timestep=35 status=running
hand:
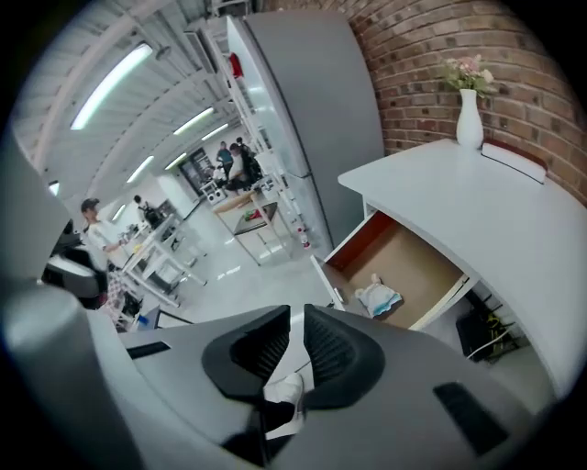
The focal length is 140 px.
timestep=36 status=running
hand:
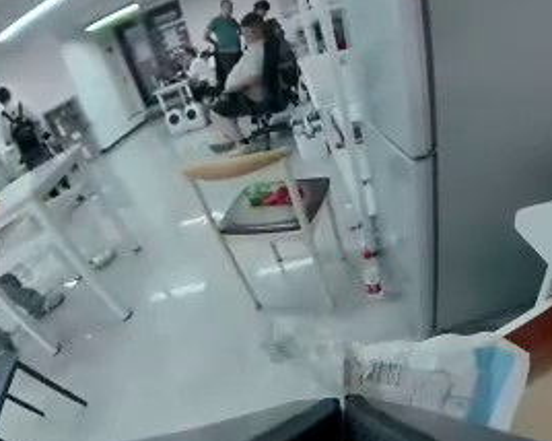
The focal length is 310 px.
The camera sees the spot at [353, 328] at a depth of 119.1 cm.
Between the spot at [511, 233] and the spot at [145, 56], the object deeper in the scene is the spot at [145, 56].
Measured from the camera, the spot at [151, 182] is 362.9 cm away.
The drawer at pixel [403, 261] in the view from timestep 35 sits 36.3 cm from the camera.
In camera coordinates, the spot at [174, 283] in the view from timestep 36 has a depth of 187.4 cm.
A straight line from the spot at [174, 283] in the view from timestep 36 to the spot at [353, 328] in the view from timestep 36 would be 115.9 cm long.
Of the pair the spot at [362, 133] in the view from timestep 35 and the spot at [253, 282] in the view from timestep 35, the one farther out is the spot at [253, 282] in the view from timestep 35.
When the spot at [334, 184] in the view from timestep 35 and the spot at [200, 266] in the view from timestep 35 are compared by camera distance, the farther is the spot at [200, 266] in the view from timestep 35.
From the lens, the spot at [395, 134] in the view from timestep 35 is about 63.8 cm away.
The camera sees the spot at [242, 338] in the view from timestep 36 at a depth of 134.9 cm.
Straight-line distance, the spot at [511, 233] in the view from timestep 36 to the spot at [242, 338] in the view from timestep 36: 115.6 cm.
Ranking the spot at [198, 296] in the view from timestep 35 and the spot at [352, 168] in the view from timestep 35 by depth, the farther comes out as the spot at [198, 296] in the view from timestep 35.
